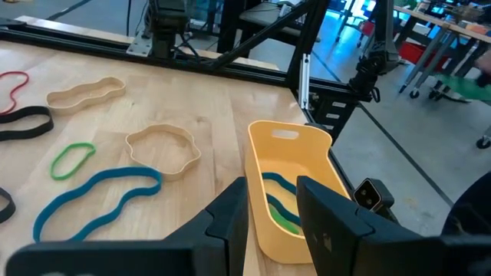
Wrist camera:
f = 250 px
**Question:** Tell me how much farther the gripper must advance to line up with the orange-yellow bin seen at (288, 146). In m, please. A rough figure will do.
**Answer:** 0.30 m

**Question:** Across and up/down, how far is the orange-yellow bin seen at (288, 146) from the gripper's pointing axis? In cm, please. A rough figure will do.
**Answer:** right: 6 cm; down: 10 cm

